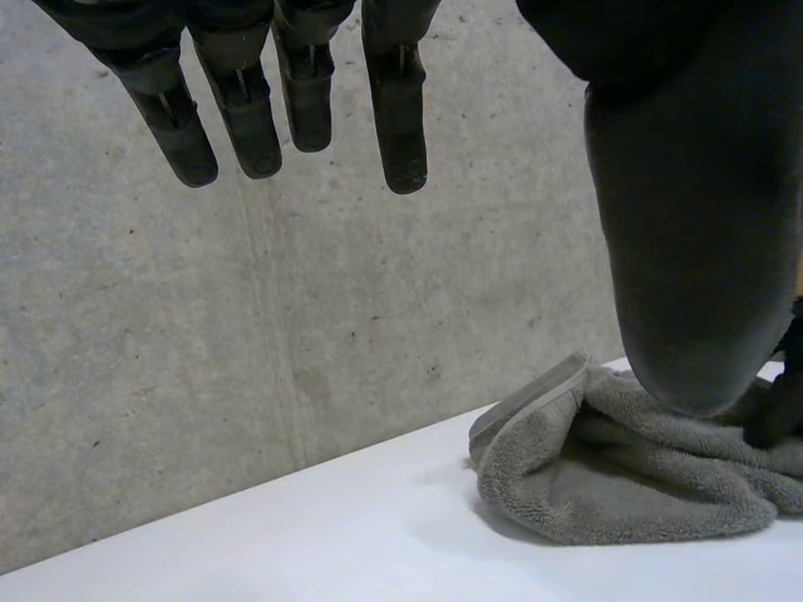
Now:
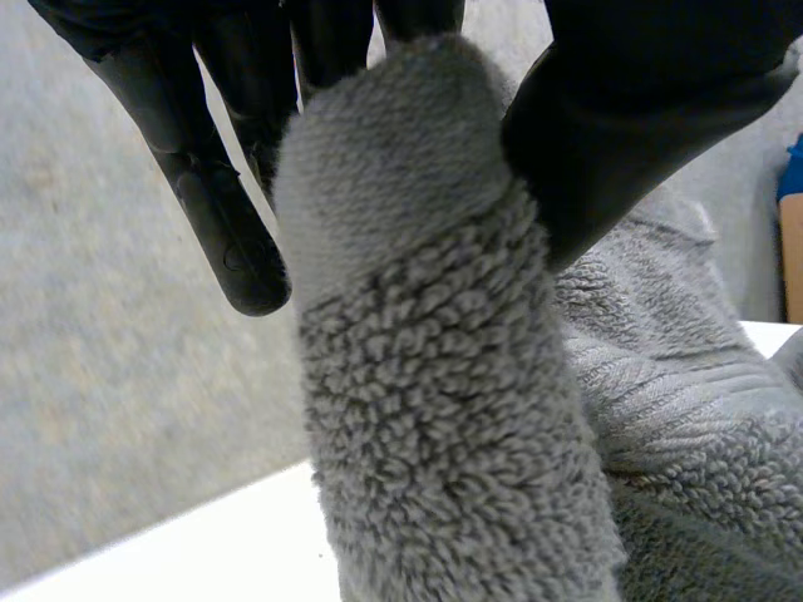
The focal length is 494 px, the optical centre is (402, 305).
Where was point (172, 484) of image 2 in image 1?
[95, 503]
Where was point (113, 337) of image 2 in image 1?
[44, 331]
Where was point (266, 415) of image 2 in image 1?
[212, 432]
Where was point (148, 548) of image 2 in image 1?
[51, 577]
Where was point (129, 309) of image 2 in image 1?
[67, 301]
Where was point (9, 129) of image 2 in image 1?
out of view
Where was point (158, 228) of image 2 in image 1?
[109, 218]
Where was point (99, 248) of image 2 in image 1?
[40, 233]
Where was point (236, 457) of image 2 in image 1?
[173, 476]
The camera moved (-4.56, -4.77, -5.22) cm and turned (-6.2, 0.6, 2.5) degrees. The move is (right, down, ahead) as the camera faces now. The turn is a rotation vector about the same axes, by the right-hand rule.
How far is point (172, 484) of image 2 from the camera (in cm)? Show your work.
In image 1: (95, 503)
Lens distortion: small
With the camera's turn undone = (95, 503) rotated by (6.2, -0.6, -2.5) degrees = (107, 457)
Shift in x = 107 − 172 = -65 px
Pixels from centre = 107 − 402 = -295 px
Depth = (focal length × move right − pixels from centre × move ahead) ÷ shift = (494 × (-4.56) − (-295) × (-5.22)) ÷ (-65) = (-2252.64 − 1539.9) ÷ (-65) = -3792.54 ÷ (-65) = 58.3 cm
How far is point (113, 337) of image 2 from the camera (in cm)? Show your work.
In image 1: (44, 331)
Lens distortion: small
With the camera's turn undone = (44, 331) rotated by (6.2, -0.6, -2.5) degrees = (37, 293)
Shift in x = 37 − 113 = -76 px
Pixels from centre = 37 − 402 = -365 px
Depth = (focal length × move right − pixels from centre × move ahead) ÷ shift = (494 × (-4.56) − (-365) × (-5.22)) ÷ (-76) = (-2252.64 − 1905.3) ÷ (-76) = -4157.94 ÷ (-76) = 54.7 cm
